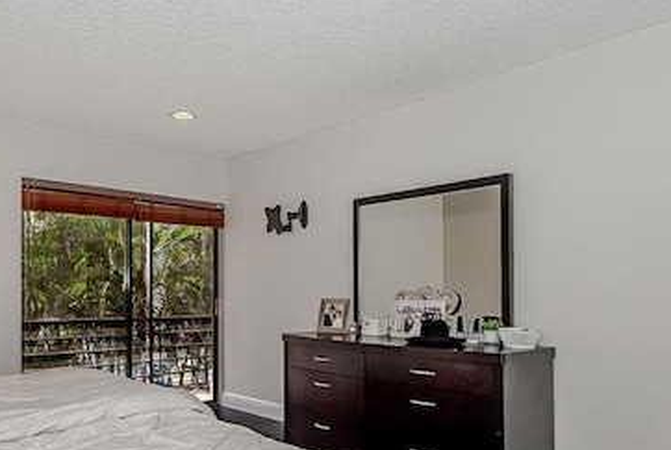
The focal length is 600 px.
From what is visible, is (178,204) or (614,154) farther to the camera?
(178,204)

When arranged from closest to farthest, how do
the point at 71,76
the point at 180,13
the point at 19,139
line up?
the point at 180,13
the point at 71,76
the point at 19,139

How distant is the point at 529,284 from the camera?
3410 millimetres

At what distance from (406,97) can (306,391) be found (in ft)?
6.78

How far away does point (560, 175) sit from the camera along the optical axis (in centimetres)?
333

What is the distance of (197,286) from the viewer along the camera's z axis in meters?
5.47

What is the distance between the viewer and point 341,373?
370 centimetres

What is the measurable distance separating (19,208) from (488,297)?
334cm

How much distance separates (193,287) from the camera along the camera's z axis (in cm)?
544

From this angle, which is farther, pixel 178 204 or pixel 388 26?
pixel 178 204

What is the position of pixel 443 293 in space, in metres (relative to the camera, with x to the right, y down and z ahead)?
(0.68, 0.44, 3.76)

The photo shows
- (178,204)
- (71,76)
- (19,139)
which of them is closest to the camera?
(71,76)

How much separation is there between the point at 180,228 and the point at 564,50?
11.4 ft

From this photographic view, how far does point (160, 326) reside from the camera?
516 cm

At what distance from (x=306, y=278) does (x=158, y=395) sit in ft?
7.89

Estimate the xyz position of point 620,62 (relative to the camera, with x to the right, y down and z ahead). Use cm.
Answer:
(143, -81, 314)

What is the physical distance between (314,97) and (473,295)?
1631mm

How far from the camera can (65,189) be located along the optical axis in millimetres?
4499

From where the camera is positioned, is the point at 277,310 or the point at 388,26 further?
the point at 277,310

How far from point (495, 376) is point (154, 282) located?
327 centimetres

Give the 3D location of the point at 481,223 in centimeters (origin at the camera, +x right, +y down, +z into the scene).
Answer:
(87, 0, 362)

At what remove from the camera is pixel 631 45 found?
311 centimetres

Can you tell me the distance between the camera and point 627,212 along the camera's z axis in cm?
306
